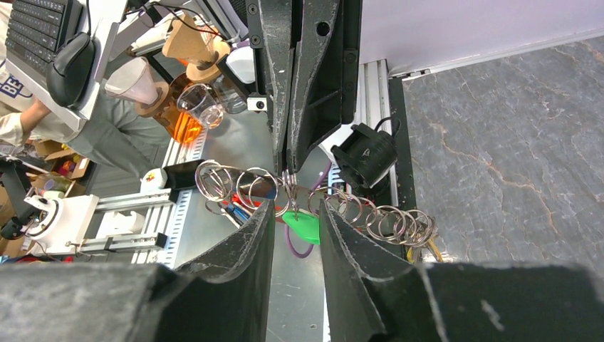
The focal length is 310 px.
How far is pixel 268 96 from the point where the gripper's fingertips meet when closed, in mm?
94

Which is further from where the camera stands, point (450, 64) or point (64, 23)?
point (450, 64)

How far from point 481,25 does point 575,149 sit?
0.298 metres

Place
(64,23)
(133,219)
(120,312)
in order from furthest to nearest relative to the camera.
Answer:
1. (133,219)
2. (64,23)
3. (120,312)

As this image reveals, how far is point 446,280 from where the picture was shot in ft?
0.107

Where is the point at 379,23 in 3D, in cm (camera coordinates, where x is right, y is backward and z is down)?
(16.0, -62.4, -30.3)

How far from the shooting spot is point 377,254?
84 millimetres

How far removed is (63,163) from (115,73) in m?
2.332

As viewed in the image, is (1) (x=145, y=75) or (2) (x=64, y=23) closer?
(2) (x=64, y=23)

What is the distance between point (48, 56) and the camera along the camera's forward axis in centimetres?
46.6

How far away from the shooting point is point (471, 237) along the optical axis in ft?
1.528

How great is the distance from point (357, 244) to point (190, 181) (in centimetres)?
69.8

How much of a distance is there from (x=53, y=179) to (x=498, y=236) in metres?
2.798

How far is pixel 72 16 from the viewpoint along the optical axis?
44.7cm

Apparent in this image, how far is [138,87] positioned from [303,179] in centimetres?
40.4

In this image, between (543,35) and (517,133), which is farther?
(543,35)

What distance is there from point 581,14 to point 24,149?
3240mm

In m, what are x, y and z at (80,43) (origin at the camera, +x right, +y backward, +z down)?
(-0.295, -0.406, -0.172)

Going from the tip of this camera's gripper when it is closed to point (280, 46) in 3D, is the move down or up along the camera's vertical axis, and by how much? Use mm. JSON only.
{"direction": "up", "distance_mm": 86}

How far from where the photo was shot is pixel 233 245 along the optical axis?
0.092 meters

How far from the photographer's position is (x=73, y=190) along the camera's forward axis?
223.6 cm

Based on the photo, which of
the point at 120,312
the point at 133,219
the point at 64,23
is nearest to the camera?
the point at 120,312

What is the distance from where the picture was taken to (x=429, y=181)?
0.532 meters

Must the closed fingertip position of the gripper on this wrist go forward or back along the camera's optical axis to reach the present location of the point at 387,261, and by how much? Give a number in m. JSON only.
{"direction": "back", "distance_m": 0.072}

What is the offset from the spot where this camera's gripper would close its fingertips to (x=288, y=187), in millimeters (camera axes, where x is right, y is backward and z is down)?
(-4, -8, -10)

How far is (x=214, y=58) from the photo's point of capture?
2.280 ft

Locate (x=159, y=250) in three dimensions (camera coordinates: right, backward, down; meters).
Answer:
(-0.312, -0.677, 0.175)
